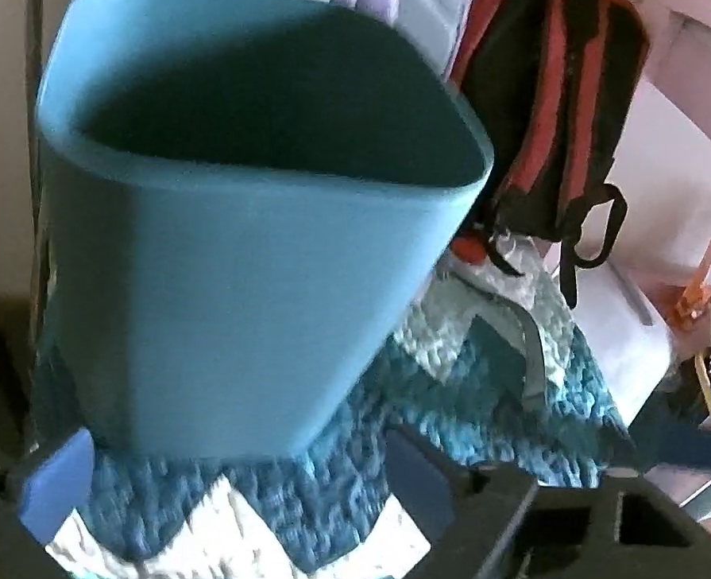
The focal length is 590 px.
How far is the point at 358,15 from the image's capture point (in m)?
0.385

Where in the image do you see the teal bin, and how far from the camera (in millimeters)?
(246, 271), 257 millimeters

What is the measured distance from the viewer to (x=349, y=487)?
18.30 inches

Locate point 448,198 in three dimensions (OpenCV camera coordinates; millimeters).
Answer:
(41, -39, 256)

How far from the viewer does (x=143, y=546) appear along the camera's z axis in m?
0.387

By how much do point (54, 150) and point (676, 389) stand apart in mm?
1020

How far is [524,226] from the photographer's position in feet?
2.424

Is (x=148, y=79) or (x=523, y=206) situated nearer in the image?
(x=148, y=79)

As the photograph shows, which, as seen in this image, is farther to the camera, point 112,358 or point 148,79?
point 148,79

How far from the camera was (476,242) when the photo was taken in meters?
0.720

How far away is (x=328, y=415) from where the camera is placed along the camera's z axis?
0.422 metres

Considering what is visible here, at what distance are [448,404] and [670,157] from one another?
0.646m

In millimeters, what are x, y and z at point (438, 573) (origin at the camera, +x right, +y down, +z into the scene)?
(12, 35, 68)

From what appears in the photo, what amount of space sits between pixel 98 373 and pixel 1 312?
2.254 feet

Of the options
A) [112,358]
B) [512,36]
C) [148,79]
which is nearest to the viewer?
[112,358]

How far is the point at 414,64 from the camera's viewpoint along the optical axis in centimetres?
36.0

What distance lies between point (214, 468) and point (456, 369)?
0.890 ft

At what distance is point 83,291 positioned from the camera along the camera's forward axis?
0.265m
